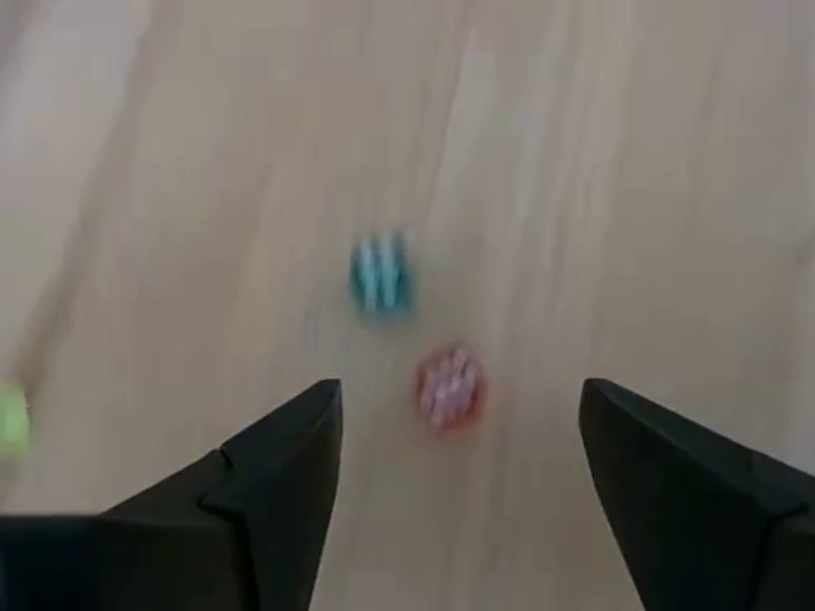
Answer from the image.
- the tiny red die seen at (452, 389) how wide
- Something like 0.018 m.
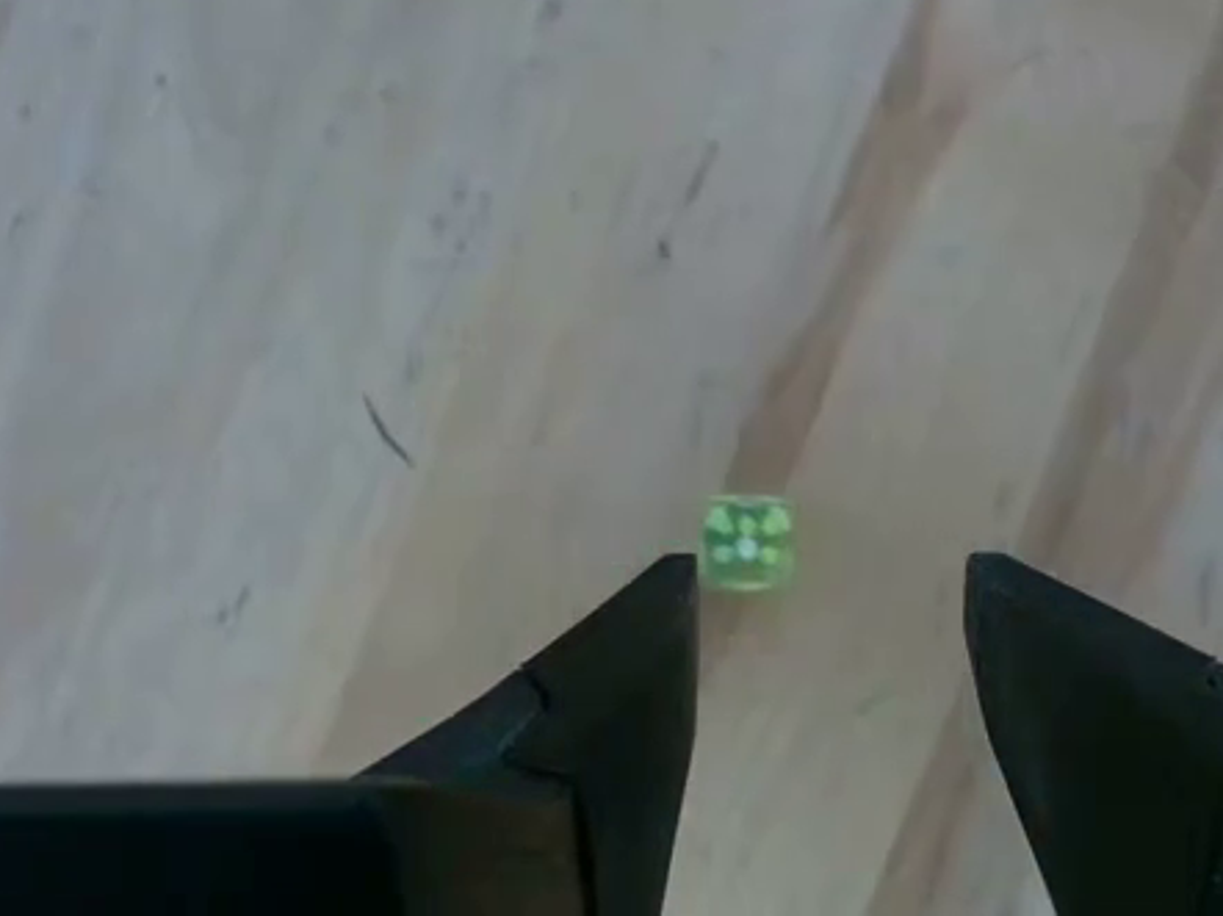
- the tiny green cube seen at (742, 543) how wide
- Something like 0.015 m.
